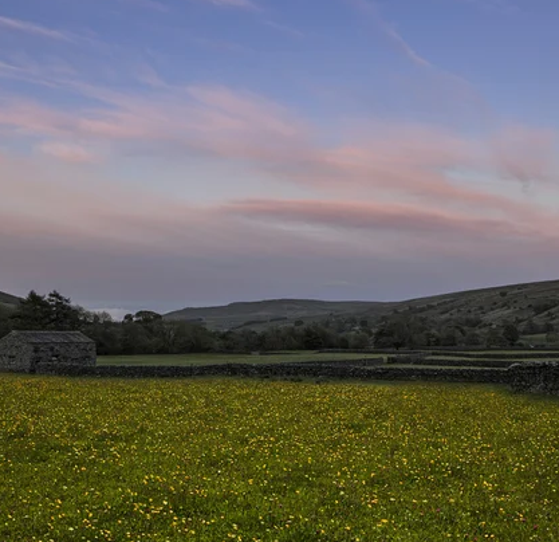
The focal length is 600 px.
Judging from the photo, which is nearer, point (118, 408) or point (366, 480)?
point (366, 480)

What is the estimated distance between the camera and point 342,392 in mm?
32852

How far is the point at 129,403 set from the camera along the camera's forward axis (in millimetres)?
27340

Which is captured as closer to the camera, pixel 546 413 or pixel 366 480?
pixel 366 480

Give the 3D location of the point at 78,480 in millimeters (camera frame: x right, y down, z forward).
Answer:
(-4629, 4855, 13676)

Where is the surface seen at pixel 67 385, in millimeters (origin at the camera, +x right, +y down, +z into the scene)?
(-13200, 7223, 37439)

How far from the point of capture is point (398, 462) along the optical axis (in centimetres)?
1539

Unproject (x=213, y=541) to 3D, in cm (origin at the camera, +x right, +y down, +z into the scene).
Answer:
(-113, 465, 1006)

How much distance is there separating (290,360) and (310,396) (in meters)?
38.2

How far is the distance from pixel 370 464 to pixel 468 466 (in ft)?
8.28

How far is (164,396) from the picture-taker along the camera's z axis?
98.9 feet

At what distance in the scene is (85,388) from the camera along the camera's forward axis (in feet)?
116

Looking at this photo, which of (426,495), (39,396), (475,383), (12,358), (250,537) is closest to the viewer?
(250,537)

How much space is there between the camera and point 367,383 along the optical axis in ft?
139

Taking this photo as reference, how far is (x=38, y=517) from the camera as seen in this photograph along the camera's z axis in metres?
11.0

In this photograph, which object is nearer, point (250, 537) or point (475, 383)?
point (250, 537)

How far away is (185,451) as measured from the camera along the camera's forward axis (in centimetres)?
1655

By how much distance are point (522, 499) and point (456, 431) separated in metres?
7.57

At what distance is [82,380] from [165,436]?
1153 inches

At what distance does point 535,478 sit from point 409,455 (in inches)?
134

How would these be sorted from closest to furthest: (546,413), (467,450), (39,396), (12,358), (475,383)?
(467,450) < (546,413) < (39,396) < (475,383) < (12,358)

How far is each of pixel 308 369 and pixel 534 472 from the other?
108ft

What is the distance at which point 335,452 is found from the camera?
650 inches
